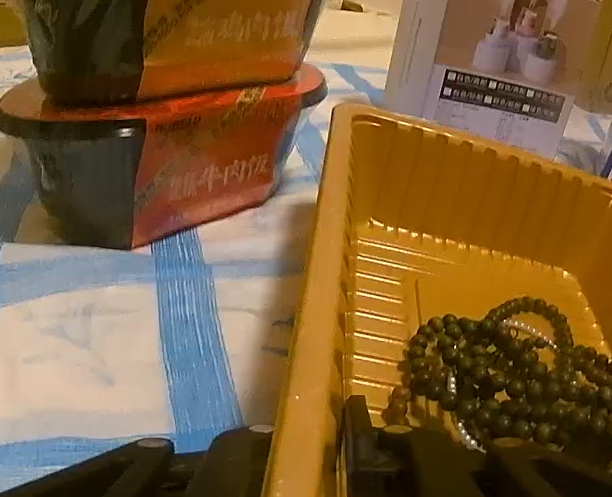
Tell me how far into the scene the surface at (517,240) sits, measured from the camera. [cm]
30.9 centimetres.
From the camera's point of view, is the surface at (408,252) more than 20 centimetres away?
Yes.
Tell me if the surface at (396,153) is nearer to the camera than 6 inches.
No.
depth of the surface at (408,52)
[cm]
38.8 centimetres.
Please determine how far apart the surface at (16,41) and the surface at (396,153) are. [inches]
24.7 inches.
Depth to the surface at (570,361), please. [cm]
22.5 centimetres.
